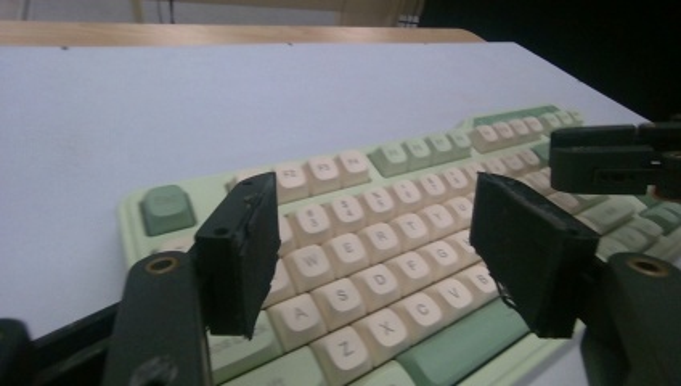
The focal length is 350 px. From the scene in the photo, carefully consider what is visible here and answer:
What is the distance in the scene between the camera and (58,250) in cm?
15.9

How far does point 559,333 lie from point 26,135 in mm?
275

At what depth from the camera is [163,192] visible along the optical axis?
0.475 feet

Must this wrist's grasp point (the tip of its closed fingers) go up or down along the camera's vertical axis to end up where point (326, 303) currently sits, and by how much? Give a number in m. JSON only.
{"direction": "down", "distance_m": 0.036}

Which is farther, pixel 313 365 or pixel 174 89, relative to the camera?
pixel 174 89

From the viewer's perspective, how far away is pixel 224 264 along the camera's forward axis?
6.9 cm

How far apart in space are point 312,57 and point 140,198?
0.266 m

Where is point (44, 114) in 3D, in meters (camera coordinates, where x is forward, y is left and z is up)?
(0.221, 0.189, 0.050)

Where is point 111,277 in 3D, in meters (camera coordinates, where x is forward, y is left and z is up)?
(0.156, 0.102, -0.038)

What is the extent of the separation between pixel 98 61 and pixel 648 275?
13.83 inches

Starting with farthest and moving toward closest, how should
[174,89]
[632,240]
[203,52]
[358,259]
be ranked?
[203,52], [174,89], [632,240], [358,259]

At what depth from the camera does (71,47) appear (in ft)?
0.939

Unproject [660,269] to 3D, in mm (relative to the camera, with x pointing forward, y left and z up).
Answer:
(62, -58, -14)

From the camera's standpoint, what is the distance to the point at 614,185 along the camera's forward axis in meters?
0.183

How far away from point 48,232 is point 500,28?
1.225m

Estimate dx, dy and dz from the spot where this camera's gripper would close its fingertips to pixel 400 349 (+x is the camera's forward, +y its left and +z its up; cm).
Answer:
(1.8, -1.3, -5.2)

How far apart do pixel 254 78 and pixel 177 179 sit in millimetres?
142

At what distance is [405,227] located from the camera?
17.1cm

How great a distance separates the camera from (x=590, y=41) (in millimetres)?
787

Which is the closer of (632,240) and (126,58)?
(632,240)

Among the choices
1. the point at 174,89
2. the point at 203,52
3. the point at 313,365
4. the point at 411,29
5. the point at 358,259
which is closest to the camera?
the point at 313,365

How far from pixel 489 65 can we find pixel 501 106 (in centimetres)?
12.4

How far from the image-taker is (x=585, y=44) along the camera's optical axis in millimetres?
796

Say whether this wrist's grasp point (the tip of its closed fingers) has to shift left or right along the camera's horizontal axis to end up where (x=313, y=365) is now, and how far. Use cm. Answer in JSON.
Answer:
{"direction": "left", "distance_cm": 1.9}

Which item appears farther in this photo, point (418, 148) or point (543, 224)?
point (418, 148)

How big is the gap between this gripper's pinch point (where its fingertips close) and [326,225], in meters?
0.049

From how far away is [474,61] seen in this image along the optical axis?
1.516 feet
